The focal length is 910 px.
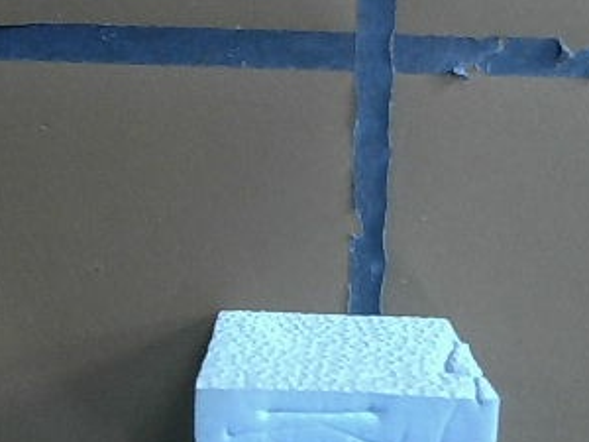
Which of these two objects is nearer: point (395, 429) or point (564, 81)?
point (395, 429)

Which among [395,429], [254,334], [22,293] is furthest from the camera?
[22,293]

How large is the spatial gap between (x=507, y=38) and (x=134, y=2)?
3.73 inches

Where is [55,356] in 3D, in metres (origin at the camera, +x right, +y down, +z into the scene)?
(-0.061, 0.034, 0.240)

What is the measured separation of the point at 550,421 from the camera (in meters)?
0.243

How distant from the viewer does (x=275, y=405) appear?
0.179 m

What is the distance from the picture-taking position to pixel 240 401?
17.9 centimetres

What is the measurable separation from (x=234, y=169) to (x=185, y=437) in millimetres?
70

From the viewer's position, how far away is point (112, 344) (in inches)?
9.41

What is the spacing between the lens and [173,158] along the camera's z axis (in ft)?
0.762

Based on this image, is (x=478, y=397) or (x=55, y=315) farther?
(x=55, y=315)

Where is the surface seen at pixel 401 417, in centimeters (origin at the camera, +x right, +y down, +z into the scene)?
(2.1, 3.7, 17.9)

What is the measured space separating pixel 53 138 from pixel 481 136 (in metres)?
0.109

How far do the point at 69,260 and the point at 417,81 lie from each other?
0.327 ft

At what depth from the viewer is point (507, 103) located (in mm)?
230

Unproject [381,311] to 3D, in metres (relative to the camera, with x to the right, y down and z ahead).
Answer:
(0.022, 0.023, 0.238)

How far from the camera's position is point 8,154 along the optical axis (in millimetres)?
232

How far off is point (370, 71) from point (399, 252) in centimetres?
4.7

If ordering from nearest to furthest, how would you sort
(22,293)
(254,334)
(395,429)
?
(395,429)
(254,334)
(22,293)

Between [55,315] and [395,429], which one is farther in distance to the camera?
[55,315]

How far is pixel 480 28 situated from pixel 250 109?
0.062 metres

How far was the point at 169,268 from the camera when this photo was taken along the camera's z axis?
23.6 centimetres

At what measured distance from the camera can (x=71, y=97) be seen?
9.04 inches
